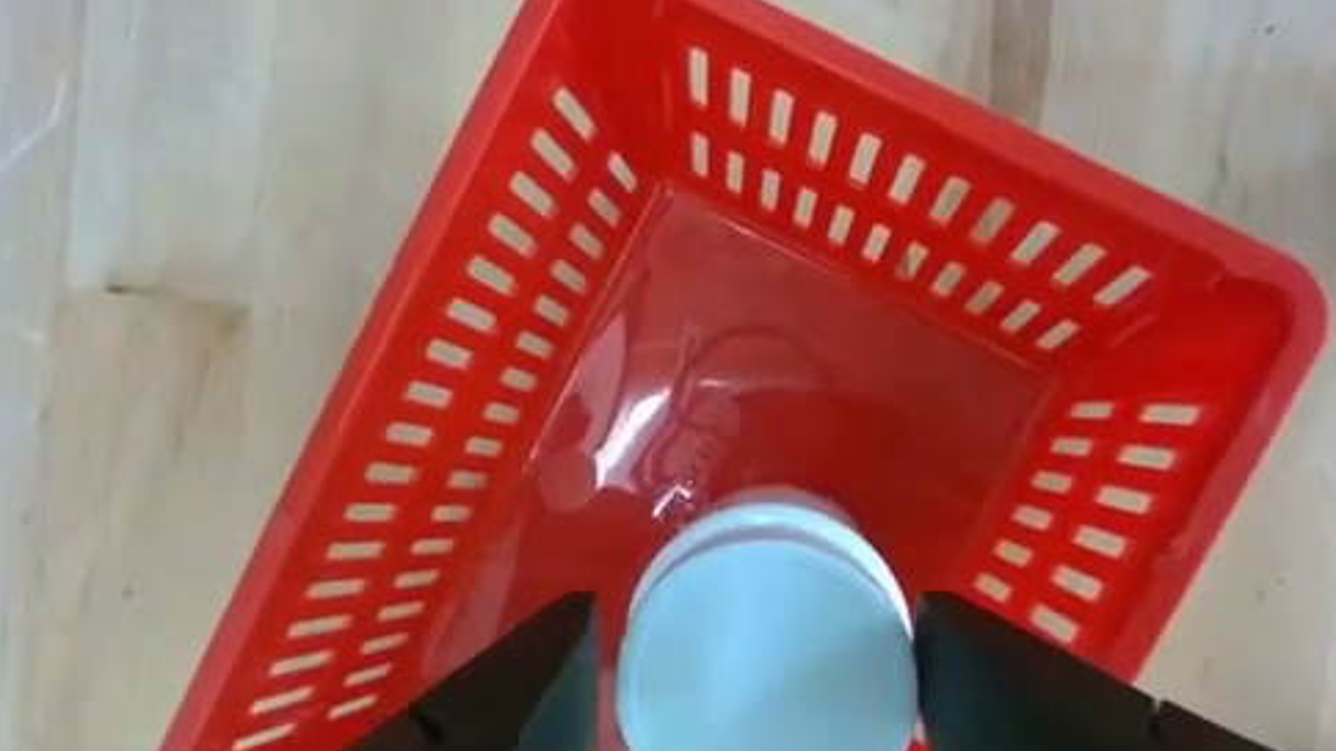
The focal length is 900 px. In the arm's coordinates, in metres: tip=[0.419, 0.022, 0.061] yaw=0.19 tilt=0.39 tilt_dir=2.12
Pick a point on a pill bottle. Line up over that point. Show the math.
Pill bottle: pixel (765, 658)
Going straight down, the gripper lands at: (781, 637)
Gap right in the image: about -0.001 m
Gap up in the image: about 0.001 m
Image right, in the arm's axes = (cos(yaw), sin(yaw)) = (cos(0.19), sin(0.19)) = (0.982, 0.189)
Image up, in the arm's axes = (-sin(yaw), cos(yaw)) = (-0.189, 0.982)
Move = gap right * image right + gap up * image up = -0.001 * (0.982, 0.189) + 0.001 * (-0.189, 0.982) = (-0.001, 0.001) m
Goal = tip + move = (0.419, 0.022) + (-0.001, 0.001) = (0.418, 0.023) m
Distance to move = sqrt((-0.001)^2 + 0.001^2) = 0.001 m
Lined up before the move (within 0.02 m)? 0.001 < 0.02, so yes
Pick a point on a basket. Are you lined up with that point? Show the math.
Basket: pixel (724, 302)
Going straight down, the gripper lands at: (781, 637)
Gap right in the image: about -0.014 m
Gap up in the image: about 0.055 m
Image right, in the arm's axes = (cos(yaw), sin(yaw)) = (cos(0.19), sin(0.19)) = (0.982, 0.189)
Image up, in the arm's axes = (-sin(yaw), cos(yaw)) = (-0.189, 0.982)
Move = gap right * image right + gap up * image up = -0.014 * (0.982, 0.189) + 0.055 * (-0.189, 0.982) = (-0.024, 0.051) m
Goal = tip + move = (0.419, 0.022) + (-0.024, 0.051) = (0.395, 0.073) m
Distance to move = sqrt((-0.024)^2 + 0.051^2) = 0.056 m
Lined up (within 0.02 m)? 0.056 >= 0.02, so no
